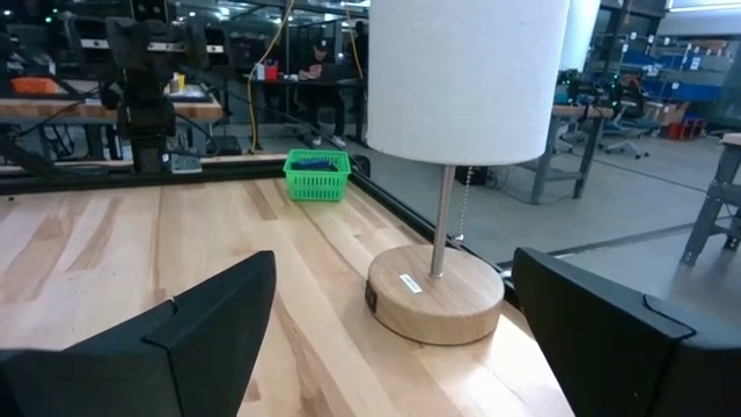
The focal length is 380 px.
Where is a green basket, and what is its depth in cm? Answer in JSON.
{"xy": [317, 185], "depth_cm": 64.3}
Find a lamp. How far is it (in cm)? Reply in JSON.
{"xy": [467, 53], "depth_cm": 25.0}
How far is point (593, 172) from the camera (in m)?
4.410
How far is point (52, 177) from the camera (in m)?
0.612
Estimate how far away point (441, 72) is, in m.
0.257
